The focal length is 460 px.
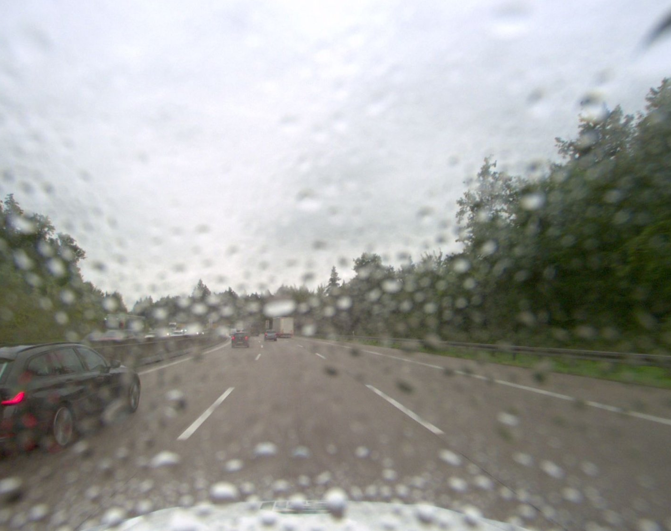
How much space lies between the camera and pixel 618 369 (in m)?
14.3

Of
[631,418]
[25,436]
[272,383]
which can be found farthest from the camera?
[272,383]

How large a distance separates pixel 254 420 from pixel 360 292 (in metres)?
66.9

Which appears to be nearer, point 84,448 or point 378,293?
point 84,448

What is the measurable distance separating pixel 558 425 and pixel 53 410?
725 centimetres

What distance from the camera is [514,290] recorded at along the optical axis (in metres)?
28.4

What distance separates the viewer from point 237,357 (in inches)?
1020

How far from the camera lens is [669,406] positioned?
8918 mm

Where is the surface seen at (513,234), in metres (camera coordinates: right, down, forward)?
(10.32, -1.64, 28.50)

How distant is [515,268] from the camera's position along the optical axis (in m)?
27.2

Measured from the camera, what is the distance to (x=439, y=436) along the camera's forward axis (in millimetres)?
6312

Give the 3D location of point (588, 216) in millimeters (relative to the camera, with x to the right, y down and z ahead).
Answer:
(11562, -2076, 22900)

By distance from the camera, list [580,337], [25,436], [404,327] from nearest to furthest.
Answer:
[25,436], [580,337], [404,327]

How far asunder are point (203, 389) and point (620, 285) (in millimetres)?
17257

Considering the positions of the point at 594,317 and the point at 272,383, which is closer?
the point at 272,383

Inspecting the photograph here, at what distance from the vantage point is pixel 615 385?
11.9 m

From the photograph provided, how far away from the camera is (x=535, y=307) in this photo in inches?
1058

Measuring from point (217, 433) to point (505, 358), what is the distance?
681 inches

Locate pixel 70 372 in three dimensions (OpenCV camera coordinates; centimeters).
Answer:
(-371, 146, 589)

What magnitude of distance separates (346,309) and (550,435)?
72.2 meters

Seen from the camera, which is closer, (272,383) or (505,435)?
(505,435)

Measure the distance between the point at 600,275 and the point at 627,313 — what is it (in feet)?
6.25

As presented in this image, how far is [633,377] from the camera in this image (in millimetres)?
12937
